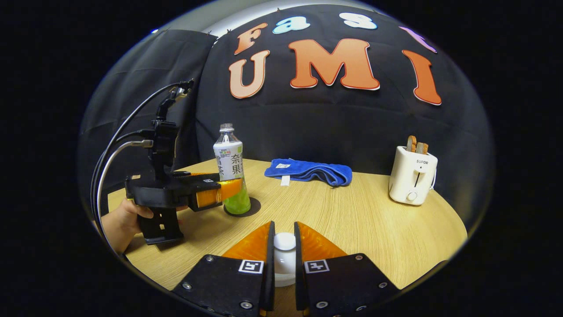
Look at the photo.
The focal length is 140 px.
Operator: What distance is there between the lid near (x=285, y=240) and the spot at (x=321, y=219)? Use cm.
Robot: 18.5 centimetres.
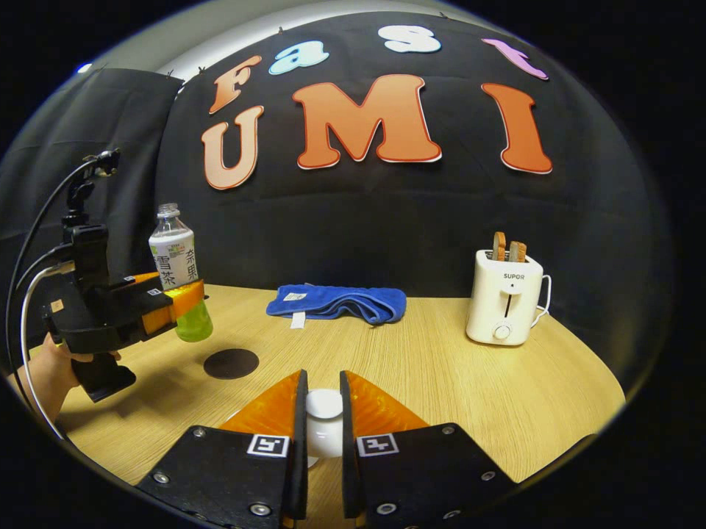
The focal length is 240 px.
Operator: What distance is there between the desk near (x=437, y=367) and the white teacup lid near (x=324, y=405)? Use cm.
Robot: 26.1 centimetres.
